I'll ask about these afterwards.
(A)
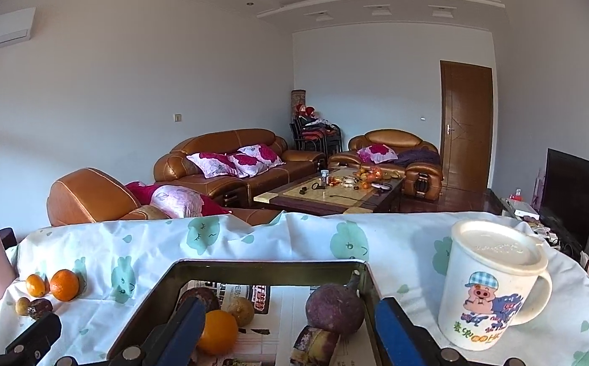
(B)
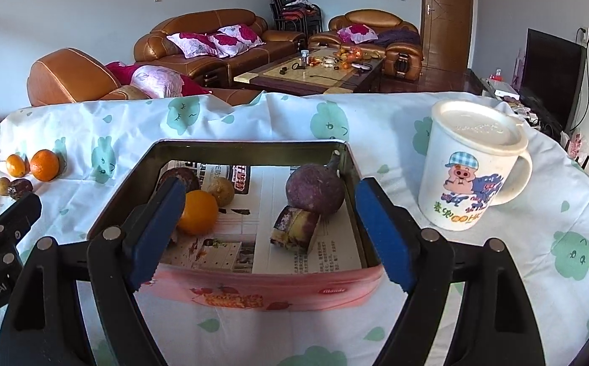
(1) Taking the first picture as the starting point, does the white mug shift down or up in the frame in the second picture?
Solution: Up.
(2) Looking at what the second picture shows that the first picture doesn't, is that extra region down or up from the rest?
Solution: Down.
